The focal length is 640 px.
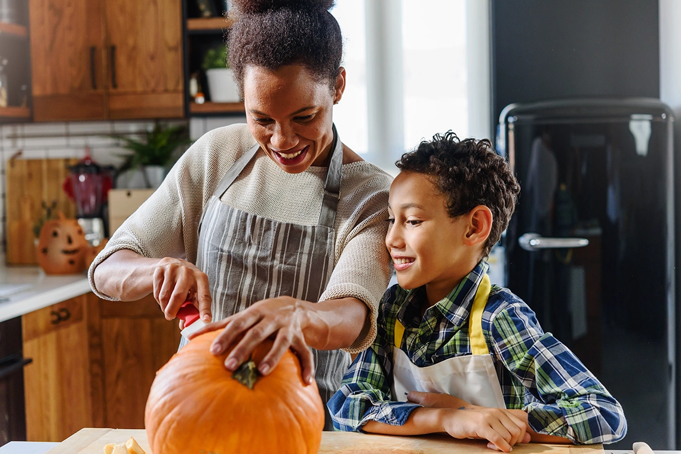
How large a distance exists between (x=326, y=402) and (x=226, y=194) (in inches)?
15.9

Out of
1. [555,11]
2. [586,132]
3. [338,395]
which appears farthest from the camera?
[555,11]

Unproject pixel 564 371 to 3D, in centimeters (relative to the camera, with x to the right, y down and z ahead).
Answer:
(33, 21, 93)

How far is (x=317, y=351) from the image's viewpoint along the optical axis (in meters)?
1.11

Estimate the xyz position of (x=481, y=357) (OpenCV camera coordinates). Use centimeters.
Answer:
(23, 21, 102)

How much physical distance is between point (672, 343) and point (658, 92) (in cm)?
106

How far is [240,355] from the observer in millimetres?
646

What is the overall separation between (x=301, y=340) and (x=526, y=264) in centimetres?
175

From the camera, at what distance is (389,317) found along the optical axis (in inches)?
45.5

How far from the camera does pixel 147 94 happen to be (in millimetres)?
2781

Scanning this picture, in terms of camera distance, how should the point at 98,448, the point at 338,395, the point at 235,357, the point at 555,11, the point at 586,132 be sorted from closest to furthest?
the point at 235,357
the point at 98,448
the point at 338,395
the point at 586,132
the point at 555,11

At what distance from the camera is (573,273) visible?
7.44 feet

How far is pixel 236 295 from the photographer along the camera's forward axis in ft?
3.62

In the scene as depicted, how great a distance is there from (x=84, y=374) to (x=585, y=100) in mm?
2218

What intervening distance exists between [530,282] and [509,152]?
0.48m

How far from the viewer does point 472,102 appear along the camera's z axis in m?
2.92

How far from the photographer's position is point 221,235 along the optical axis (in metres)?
1.11

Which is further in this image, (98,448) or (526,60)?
(526,60)

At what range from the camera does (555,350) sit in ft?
3.14

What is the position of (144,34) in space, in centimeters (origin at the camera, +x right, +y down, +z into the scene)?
(-84, -82, 275)

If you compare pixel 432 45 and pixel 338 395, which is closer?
pixel 338 395

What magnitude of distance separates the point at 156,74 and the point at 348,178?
192cm

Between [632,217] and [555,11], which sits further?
[555,11]
